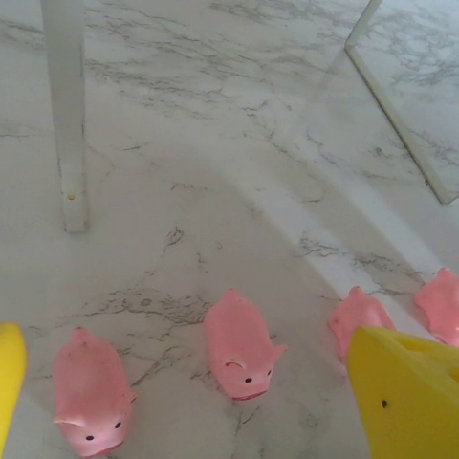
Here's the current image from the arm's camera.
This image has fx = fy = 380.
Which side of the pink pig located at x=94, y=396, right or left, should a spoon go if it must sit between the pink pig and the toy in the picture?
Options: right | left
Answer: right
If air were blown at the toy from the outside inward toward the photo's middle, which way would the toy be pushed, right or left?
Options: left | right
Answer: left
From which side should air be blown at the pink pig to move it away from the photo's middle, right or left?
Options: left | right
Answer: right
